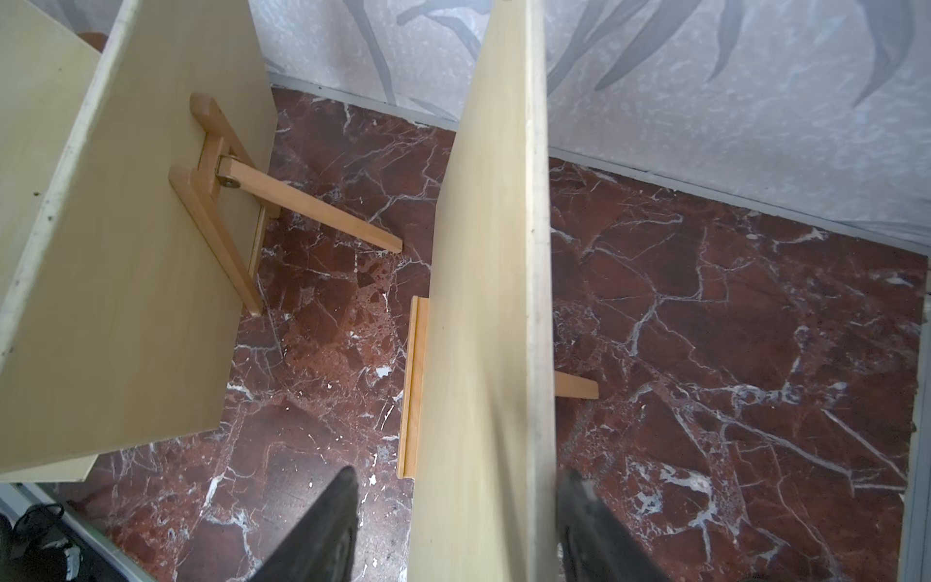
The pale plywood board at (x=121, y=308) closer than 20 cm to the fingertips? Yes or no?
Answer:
No
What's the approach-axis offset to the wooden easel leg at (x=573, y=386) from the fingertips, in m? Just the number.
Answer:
0.241
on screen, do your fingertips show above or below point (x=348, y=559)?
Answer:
Above
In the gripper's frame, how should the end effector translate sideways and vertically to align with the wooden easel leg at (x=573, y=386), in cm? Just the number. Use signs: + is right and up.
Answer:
[13.9, -18.0]
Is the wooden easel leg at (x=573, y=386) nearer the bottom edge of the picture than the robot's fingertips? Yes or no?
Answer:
No
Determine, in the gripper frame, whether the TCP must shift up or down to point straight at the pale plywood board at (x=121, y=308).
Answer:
down
